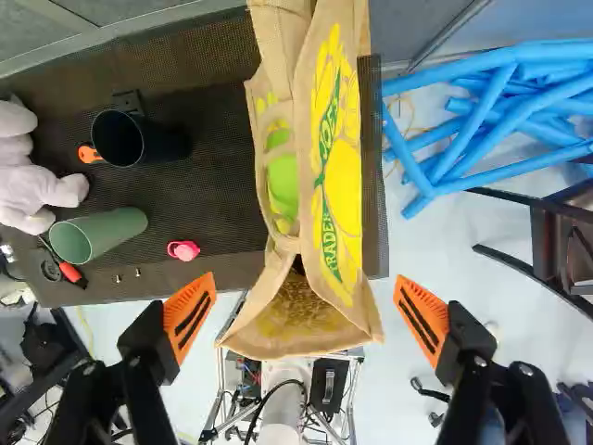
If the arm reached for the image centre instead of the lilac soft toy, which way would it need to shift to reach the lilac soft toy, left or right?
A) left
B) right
A
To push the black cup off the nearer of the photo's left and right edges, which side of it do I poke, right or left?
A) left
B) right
B
